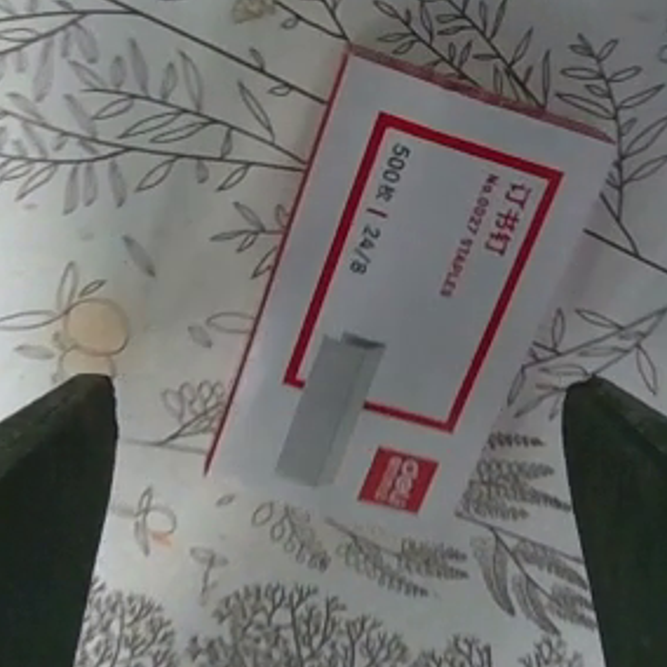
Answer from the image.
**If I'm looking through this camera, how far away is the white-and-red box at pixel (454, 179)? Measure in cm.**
14.6 cm

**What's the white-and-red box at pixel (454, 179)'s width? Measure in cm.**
4.1 cm

